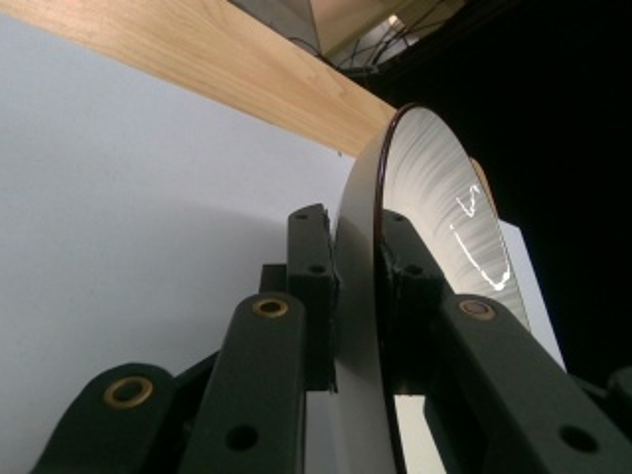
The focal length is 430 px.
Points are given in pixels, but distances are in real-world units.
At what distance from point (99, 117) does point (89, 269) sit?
0.058 metres

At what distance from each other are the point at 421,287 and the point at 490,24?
0.750 meters

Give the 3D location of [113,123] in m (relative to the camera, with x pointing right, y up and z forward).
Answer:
(-0.075, 0.042, 0.156)

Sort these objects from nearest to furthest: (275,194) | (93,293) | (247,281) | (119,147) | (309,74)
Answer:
(93,293)
(119,147)
(247,281)
(275,194)
(309,74)

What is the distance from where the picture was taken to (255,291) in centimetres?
18.1

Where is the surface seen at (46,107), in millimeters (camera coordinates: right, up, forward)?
(-89, 43, 138)

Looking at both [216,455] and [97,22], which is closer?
[216,455]

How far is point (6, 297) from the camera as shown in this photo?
0.112 metres

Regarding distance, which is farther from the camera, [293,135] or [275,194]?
[293,135]

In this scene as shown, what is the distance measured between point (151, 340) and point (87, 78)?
0.098 metres

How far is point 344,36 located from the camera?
54.10 inches

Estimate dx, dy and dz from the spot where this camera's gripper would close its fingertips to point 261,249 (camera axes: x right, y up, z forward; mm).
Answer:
(-31, -4, 81)

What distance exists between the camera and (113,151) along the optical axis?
0.152 m

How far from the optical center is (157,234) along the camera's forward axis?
0.154m

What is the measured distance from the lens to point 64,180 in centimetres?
13.5

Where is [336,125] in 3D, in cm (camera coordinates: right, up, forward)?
(1.6, 8.8, 34.0)

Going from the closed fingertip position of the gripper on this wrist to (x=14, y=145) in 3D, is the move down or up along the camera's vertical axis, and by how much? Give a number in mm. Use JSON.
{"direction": "up", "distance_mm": 30}

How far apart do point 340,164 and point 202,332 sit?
15.6cm

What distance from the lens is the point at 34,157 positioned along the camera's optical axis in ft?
0.427

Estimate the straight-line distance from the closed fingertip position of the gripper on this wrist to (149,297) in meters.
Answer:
0.073

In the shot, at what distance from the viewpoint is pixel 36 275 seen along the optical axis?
4.69 inches

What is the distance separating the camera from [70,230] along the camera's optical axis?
0.429 feet

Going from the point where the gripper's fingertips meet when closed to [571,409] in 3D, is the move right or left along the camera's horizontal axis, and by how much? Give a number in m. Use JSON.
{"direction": "right", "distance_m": 0.026}

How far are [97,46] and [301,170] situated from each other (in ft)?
0.374

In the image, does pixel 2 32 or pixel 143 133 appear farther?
pixel 143 133

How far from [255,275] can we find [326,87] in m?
0.217

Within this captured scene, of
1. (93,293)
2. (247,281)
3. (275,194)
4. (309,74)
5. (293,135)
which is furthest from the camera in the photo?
(309,74)
